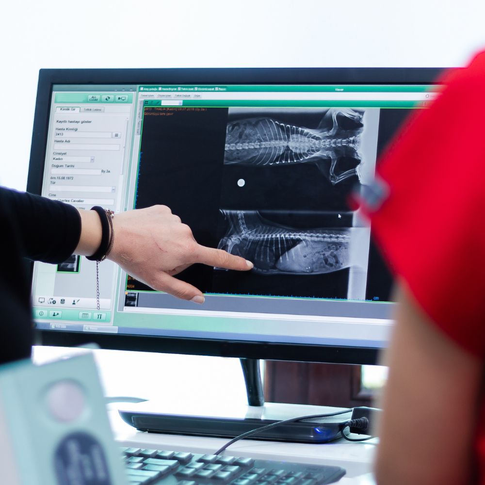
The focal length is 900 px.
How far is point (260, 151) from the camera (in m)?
1.06
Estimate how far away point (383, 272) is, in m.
1.01
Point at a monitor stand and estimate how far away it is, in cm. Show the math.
Pixel: (236, 416)
Endpoints: (120, 412), (349, 418)
Size in pixels = sqrt((349 - 120)^2 + (418 - 412)^2) = 229 px
Physical size: about 26.1 cm
Distance from the camera = focal length * physical size / size in pixels = 900 * 26.1 / 229 = 102.6 cm
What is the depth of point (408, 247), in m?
0.59
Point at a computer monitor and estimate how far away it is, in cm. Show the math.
Pixel: (228, 202)
Endpoints: (27, 187), (356, 211)
Size in pixels = sqrt((356 - 27)^2 + (211 - 187)^2) = 330 px
Physical size: about 38.8 cm
Distance from the camera = focal length * physical size / size in pixels = 900 * 38.8 / 330 = 105.8 cm
